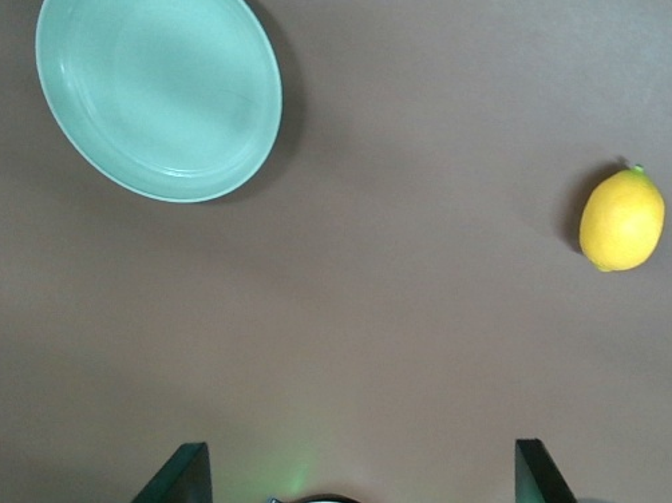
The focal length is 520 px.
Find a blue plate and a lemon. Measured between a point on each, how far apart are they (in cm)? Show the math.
Blue plate: pixel (158, 70), depth ~ 42.9 cm
Lemon: pixel (625, 209), depth ~ 41.0 cm
Difference in the image plane ~ 39.8 cm
Depth difference = 42.9 - 41.0 = 1.9 cm
Distance = sqrt(difference in the image plane**2 + depth difference**2) = sqrt(39.8**2 + 1.9**2) = 39.8 cm
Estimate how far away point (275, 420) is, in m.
0.60
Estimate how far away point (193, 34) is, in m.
0.41
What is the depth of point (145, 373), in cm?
58.5
